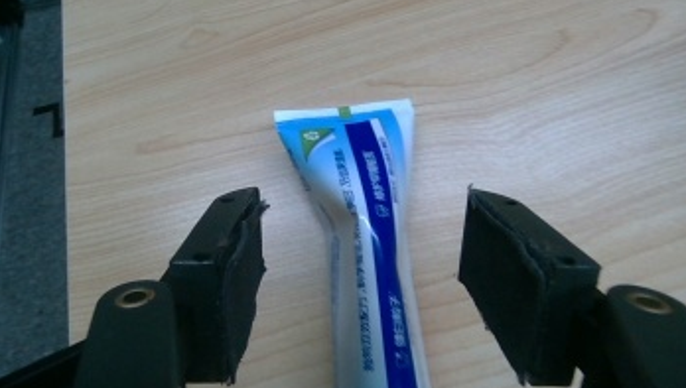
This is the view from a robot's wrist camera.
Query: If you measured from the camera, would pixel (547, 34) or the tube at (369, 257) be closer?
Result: tube at (369, 257)
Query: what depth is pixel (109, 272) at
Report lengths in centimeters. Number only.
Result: 18.2
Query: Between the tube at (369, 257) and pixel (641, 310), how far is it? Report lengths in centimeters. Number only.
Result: 8.0
